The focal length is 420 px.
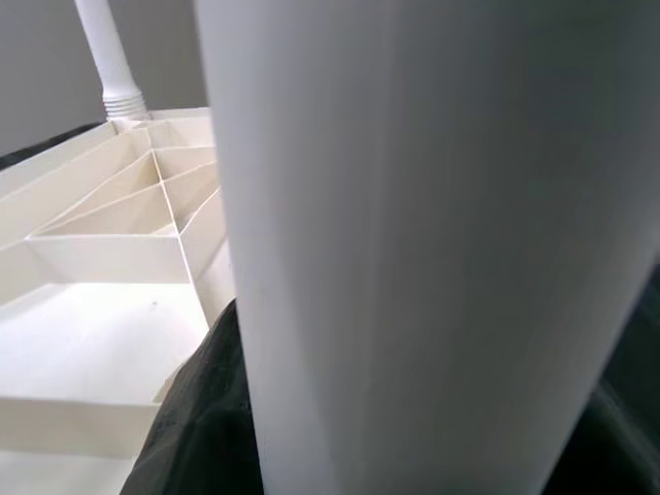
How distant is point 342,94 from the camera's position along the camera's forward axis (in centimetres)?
4.1

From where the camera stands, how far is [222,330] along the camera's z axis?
2.79 inches

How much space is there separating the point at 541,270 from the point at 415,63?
0.087 feet

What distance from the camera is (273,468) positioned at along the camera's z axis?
0.202ft

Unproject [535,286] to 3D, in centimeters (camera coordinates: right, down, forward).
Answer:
(2.3, 0.5, 4.8)

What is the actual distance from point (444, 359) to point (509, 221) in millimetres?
19

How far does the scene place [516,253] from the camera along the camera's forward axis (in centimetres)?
4.5

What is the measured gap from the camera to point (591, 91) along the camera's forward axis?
0.125ft

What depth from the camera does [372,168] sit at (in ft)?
0.141

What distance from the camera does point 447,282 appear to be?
47 mm

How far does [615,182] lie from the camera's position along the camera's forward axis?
0.042 meters

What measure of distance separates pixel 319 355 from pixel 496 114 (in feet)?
0.115

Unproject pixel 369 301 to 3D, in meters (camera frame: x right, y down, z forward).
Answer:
(0.005, 0.007, 0.049)

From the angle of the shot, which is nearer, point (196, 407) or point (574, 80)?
point (574, 80)

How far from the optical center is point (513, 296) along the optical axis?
48 mm

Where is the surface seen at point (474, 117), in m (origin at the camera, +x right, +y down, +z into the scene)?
(0.014, -0.012, 0.039)

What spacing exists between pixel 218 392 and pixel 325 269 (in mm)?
27

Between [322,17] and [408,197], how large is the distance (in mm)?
19

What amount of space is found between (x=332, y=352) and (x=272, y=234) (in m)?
0.017
